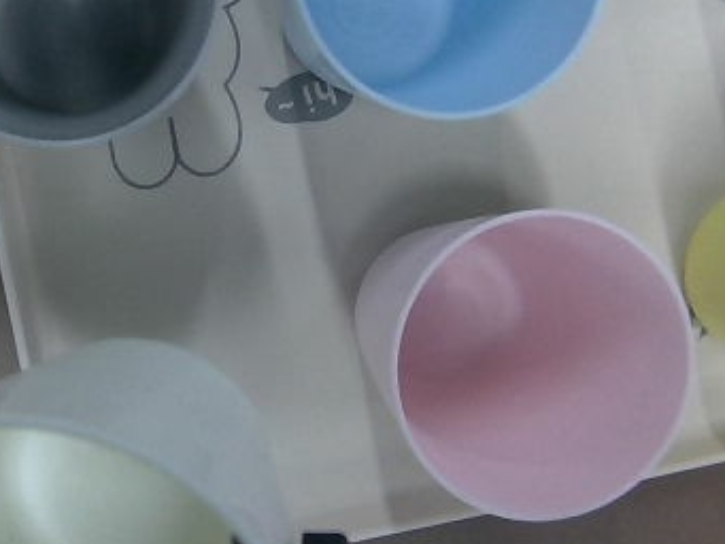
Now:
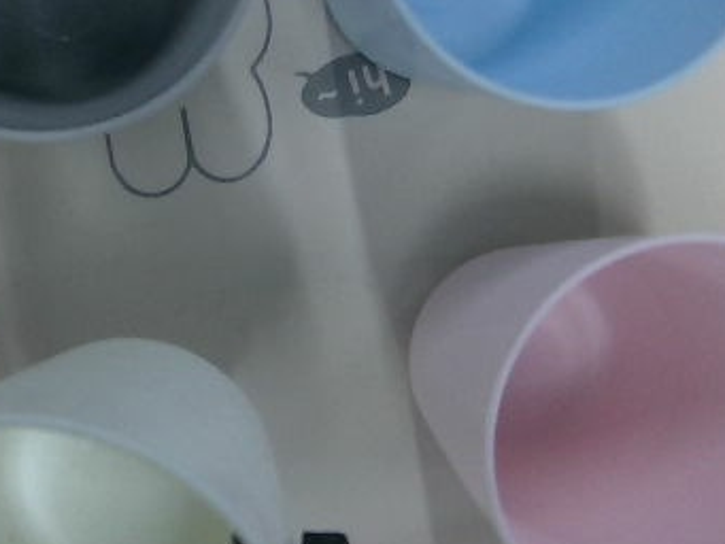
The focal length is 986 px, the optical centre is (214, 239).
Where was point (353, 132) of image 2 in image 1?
[307, 135]
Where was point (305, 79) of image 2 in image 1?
[267, 93]
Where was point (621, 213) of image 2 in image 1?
[528, 197]
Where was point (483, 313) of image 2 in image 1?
[399, 273]
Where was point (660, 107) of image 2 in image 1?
[557, 112]
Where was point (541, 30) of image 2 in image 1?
[452, 53]
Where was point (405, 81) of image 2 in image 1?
[347, 94]
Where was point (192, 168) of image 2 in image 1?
[178, 166]
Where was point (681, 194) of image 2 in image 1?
[576, 182]
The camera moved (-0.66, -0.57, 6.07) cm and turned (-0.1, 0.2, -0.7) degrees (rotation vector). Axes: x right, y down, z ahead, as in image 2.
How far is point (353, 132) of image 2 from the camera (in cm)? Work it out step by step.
Same point in image 1: (307, 135)
Lens distortion: small
With the camera's turn undone = (307, 135) rotated by (0.1, -0.2, 0.7) degrees = (305, 134)
Shift in x = 305 − 353 = -48 px
Pixels from centre = 305 − 214 = 91 px
Depth = (focal length × move right − pixels from centre × move ahead) / shift = (986 × (-0.66) − 91 × 6.07) / (-48) = (-650.76 − 552.37) / (-48) = -1203.13 / (-48) = 25.1 cm
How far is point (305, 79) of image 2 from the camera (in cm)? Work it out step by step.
Same point in image 1: (267, 93)
Lens distortion: small
With the camera's turn undone = (267, 93) rotated by (0.1, -0.2, 0.7) degrees = (265, 92)
Shift in x = 265 − 305 = -40 px
Pixels from centre = 265 − 214 = 51 px
Depth = (focal length × move right − pixels from centre × move ahead) / shift = (986 × (-0.66) − 51 × 6.07) / (-40) = (-650.76 − 309.57) / (-40) = -960.33 / (-40) = 24.0 cm
